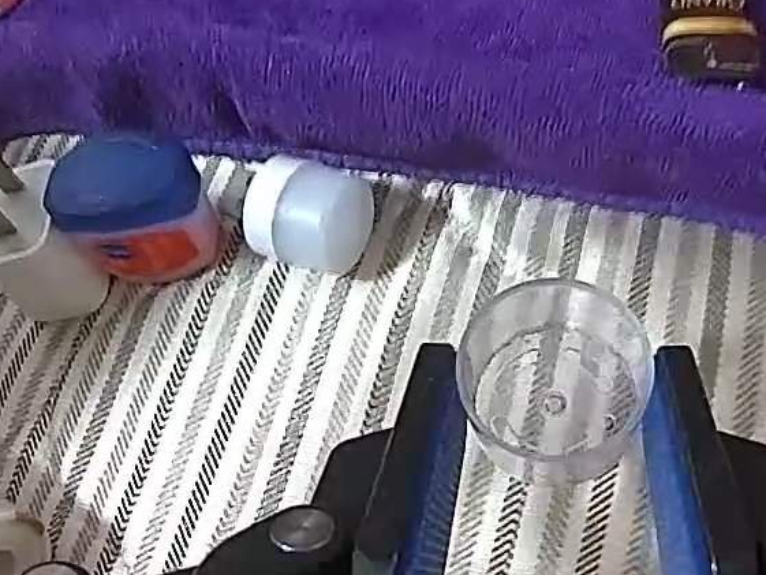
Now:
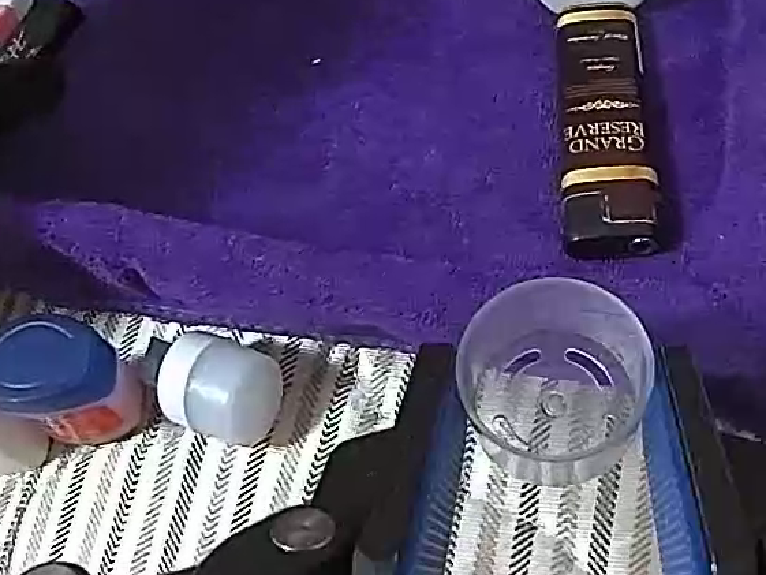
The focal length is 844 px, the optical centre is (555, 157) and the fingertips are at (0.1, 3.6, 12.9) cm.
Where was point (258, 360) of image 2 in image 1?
[353, 183]
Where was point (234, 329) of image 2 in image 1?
[327, 157]
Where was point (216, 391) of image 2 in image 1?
[306, 213]
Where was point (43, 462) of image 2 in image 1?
[100, 305]
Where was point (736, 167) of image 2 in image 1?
out of view
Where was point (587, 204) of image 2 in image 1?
[691, 51]
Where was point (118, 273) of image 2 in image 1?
[207, 99]
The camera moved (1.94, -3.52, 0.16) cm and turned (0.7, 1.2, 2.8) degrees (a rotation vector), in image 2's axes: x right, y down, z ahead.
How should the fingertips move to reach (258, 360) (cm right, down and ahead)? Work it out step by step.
Same point in image 1: (353, 183)
Lens distortion: too large to triangulate
Estimated depth: about 17.3 cm
Right of the camera: about -6.5 cm
Down from the camera: about 4.5 cm
Offset = (right, down, depth) - fingertips = (-6.5, 4.5, 17.3) - (0.1, 3.6, 12.9) = (-6.6, 0.9, 4.4) cm
If I closed now, would that point be between the fingertips? no
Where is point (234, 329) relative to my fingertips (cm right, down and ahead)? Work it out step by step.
Same point in image 1: (327, 157)
Lens distortion: too large to triangulate
Estimated depth: about 19.6 cm
Right of the camera: about -8.0 cm
Down from the camera: about 4.3 cm
Offset = (right, down, depth) - fingertips = (-8.0, 4.3, 19.6) - (0.1, 3.6, 12.9) = (-8.1, 0.7, 6.7) cm
If I closed now, would that point be between the fingertips? no
